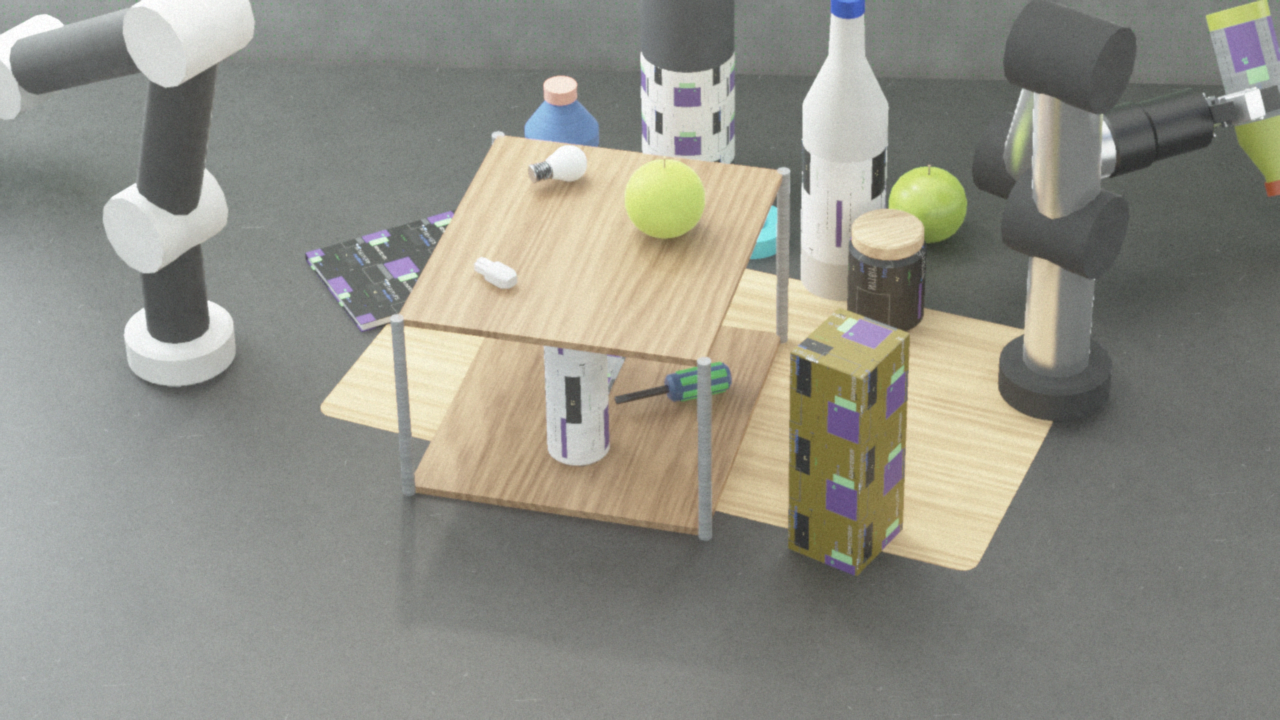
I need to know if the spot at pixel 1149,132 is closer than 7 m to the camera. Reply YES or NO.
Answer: YES
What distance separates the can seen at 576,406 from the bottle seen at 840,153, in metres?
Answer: The distance is about 0.36 m.
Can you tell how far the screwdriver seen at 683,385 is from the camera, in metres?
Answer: Approximately 2.96 m.
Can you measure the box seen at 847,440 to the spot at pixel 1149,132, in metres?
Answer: roughly 0.54 m
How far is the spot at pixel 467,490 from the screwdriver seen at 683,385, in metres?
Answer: It's about 0.22 m.
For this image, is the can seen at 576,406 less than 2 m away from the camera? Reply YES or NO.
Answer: NO
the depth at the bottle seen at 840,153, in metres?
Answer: Close to 3.02 m.
